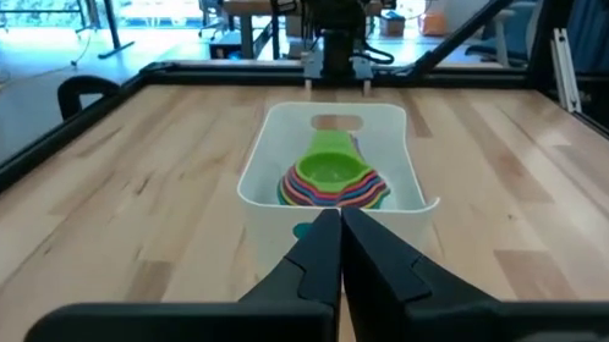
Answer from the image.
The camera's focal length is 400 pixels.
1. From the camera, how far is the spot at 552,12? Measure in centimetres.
65.9 centimetres
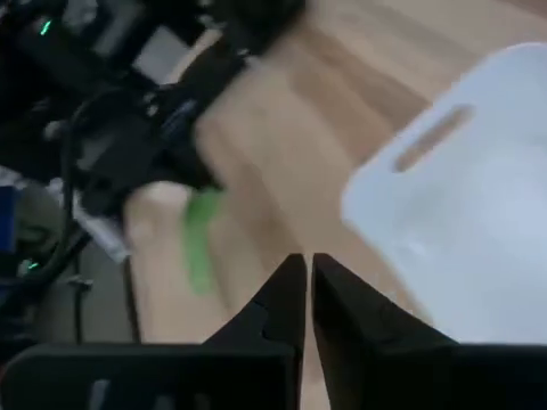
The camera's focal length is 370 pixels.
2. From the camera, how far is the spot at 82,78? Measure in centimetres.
28.8 centimetres
